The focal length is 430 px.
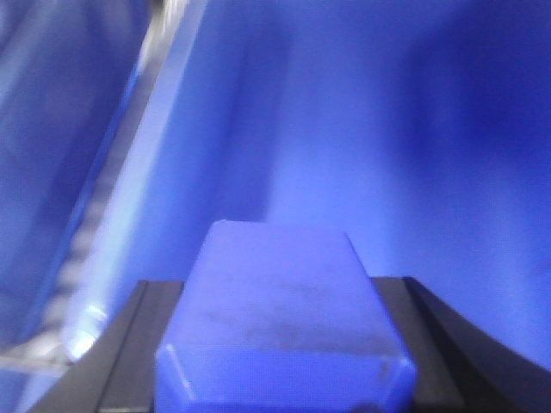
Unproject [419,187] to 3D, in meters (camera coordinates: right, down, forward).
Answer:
(0.154, -0.005, 0.456)

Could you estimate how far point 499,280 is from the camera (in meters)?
0.403

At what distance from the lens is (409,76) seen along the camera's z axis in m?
0.538

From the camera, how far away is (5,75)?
1.002ft

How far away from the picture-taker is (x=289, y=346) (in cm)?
6.4

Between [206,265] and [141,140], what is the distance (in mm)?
206

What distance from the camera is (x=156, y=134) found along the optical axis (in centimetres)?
27.9

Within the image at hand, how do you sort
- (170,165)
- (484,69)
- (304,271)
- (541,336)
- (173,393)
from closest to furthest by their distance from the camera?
(173,393)
(304,271)
(170,165)
(541,336)
(484,69)

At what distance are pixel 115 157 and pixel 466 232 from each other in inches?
14.77

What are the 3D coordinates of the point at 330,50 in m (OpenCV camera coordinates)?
(0.072, -0.185, 0.558)

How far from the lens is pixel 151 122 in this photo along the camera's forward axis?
0.933 feet

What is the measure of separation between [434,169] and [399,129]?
0.207ft

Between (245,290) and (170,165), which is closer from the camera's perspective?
(245,290)

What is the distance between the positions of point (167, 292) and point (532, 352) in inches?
15.07

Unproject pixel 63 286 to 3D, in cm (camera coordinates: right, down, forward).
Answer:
(-19.7, 8.8, 39.9)

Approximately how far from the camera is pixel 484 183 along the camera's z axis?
18.00 inches

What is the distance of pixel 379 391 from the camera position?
2.44 inches

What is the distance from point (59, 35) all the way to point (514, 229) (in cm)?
45.7

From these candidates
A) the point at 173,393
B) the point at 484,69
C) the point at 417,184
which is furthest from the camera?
the point at 484,69

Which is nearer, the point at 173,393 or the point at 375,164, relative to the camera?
the point at 173,393

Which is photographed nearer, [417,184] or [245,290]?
[245,290]

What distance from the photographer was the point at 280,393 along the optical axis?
0.061m

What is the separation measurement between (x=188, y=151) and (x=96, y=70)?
0.172 m
